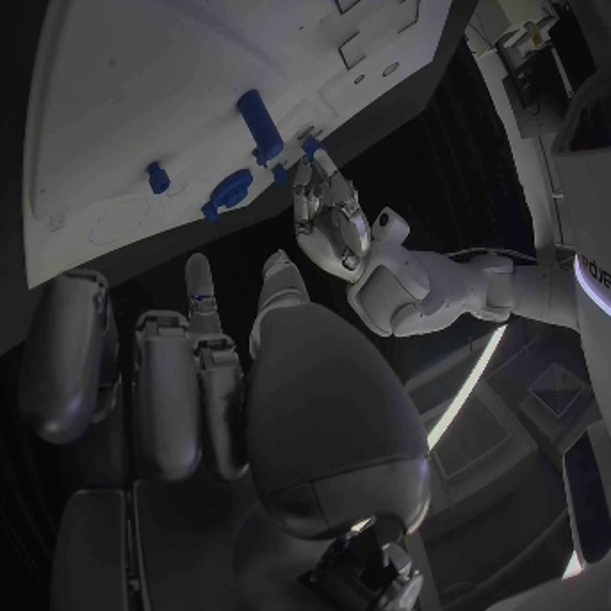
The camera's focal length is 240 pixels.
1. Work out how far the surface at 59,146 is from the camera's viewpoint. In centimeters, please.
6.3 cm.
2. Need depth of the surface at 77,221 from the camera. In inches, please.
5.3 in.
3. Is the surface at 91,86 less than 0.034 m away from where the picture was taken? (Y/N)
N.
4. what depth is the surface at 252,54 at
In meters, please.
0.113 m.
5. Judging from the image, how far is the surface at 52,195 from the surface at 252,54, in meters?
0.136 m.
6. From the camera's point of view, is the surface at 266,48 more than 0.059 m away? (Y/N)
Y.
